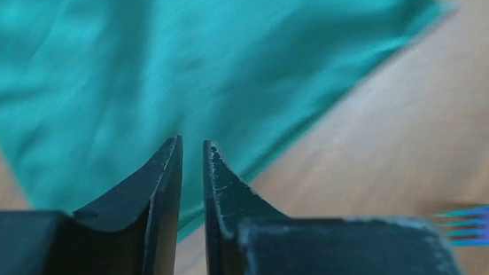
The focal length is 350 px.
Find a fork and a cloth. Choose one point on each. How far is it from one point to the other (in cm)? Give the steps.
Fork: at (468, 228), depth ~ 20.3 cm
Cloth: at (110, 13), depth ~ 19.8 cm
Gap in the image plane ~ 24.6 cm
Depth gap = 20.3 - 19.8 = 0.5 cm
Total distance = sqrt(gap in the image plane**2 + depth gap**2) = sqrt(24.6**2 + 0.5**2) = 24.6 cm
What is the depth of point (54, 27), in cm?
19.9
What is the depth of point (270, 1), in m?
0.198
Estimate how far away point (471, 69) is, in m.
0.201
